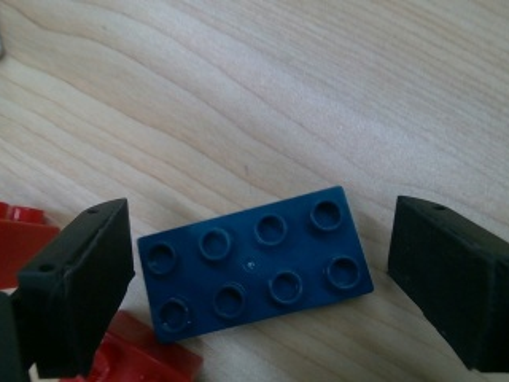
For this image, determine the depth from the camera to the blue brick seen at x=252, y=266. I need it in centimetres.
9.8 centimetres
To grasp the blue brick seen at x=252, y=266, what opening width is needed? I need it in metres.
0.030 metres
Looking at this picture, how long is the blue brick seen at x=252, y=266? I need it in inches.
2.4 inches
